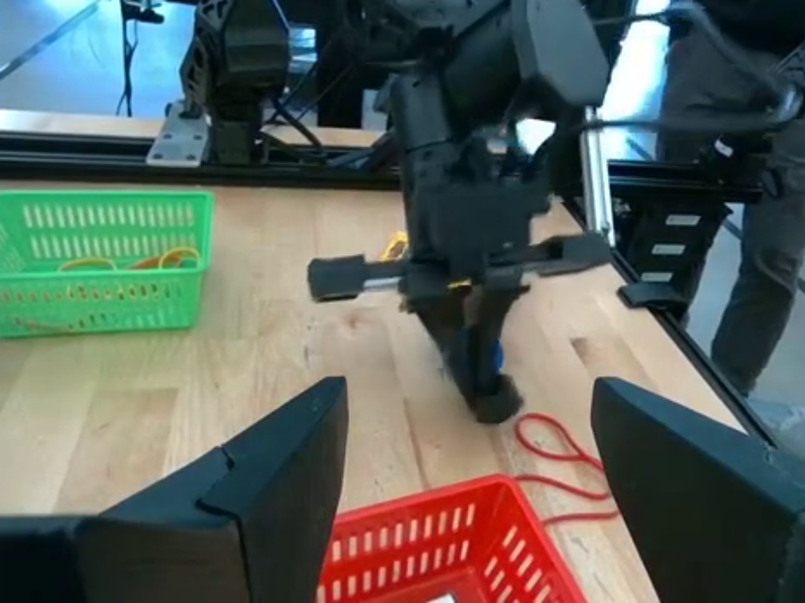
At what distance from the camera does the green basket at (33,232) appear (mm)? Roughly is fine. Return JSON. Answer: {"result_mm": 417}
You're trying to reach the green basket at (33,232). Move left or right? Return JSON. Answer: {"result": "left"}
